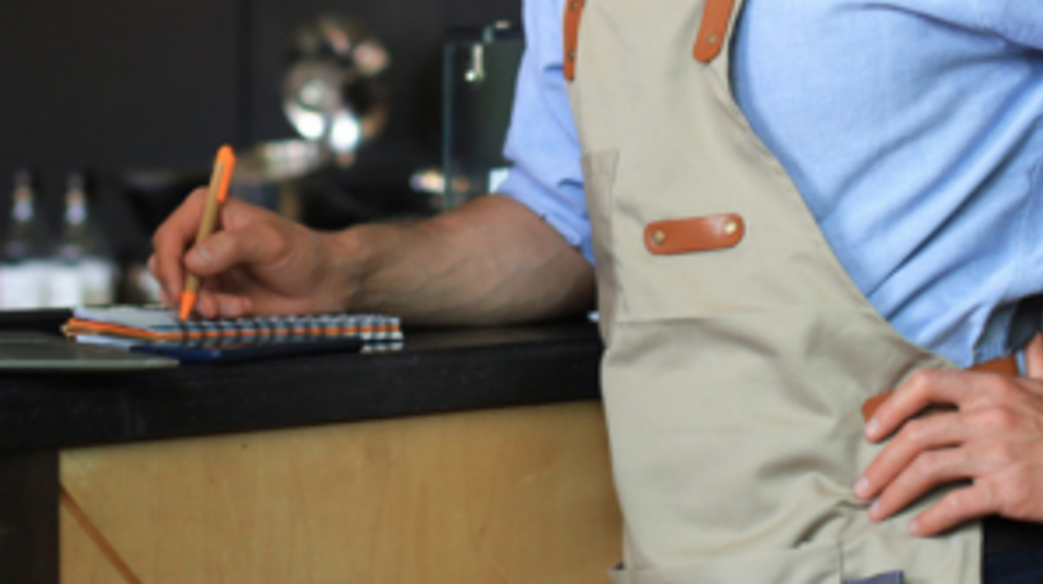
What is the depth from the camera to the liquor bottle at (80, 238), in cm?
361.3
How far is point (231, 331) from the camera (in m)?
1.525
